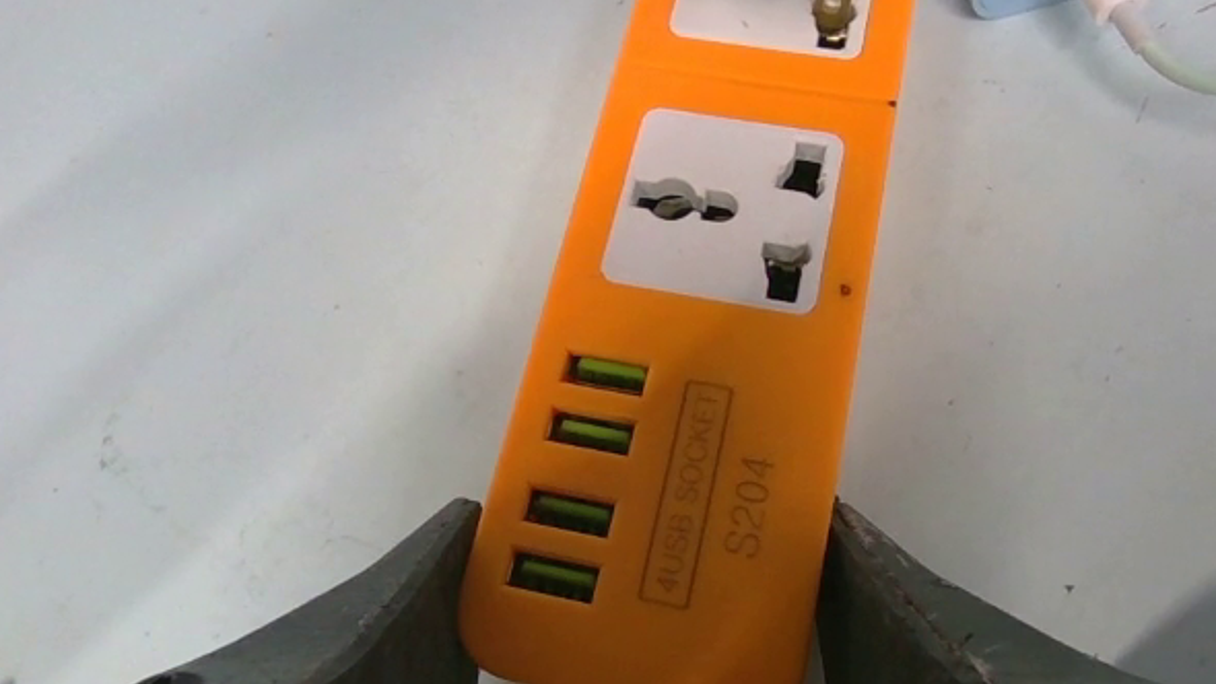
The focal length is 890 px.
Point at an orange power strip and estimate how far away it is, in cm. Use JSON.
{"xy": [637, 604], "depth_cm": 12.1}
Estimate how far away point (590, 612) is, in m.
0.12
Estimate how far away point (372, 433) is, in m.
0.17
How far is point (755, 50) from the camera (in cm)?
14.9
